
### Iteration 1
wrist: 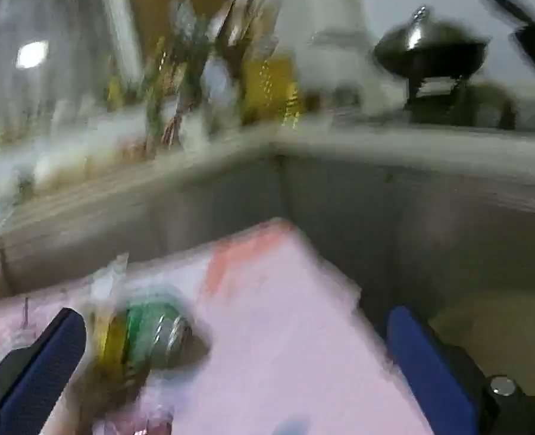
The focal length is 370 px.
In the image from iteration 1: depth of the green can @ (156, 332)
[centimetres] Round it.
33

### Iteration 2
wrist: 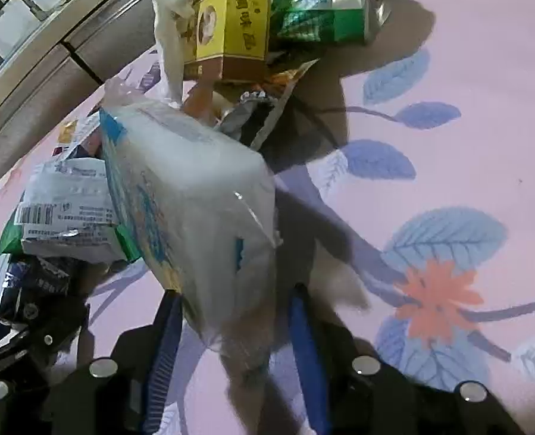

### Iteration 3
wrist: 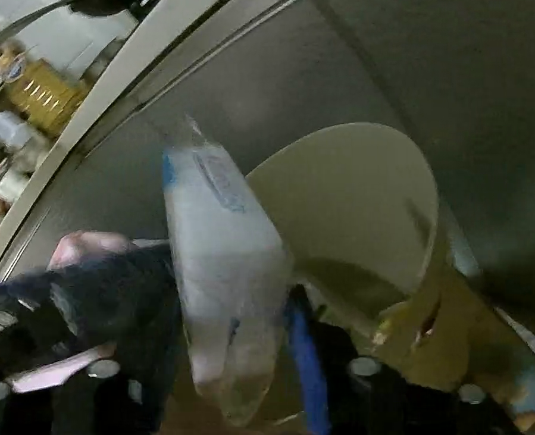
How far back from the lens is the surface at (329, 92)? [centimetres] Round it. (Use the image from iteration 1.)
114
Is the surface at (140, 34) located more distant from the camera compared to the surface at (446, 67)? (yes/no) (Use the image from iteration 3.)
Yes.

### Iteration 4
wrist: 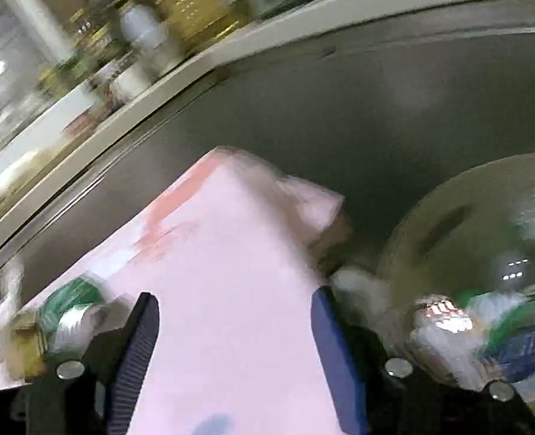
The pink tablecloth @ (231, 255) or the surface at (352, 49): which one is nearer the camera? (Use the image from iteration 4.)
pink tablecloth @ (231, 255)
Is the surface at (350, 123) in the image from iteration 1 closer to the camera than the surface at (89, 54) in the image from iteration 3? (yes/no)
Yes.

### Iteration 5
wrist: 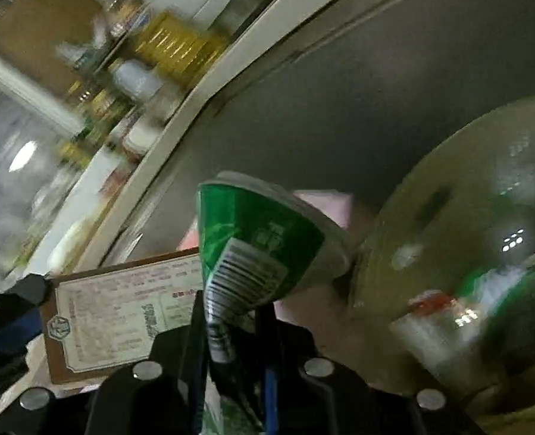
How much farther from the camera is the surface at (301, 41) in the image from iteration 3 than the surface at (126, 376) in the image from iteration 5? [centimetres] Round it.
23
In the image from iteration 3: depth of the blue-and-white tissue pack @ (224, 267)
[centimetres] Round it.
11
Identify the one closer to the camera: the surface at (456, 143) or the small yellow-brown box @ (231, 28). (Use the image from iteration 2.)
surface at (456, 143)
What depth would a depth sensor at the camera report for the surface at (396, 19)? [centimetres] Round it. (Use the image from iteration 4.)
37
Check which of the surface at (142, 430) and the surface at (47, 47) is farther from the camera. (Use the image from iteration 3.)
surface at (47, 47)
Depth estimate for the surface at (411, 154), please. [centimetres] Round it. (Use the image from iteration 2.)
13
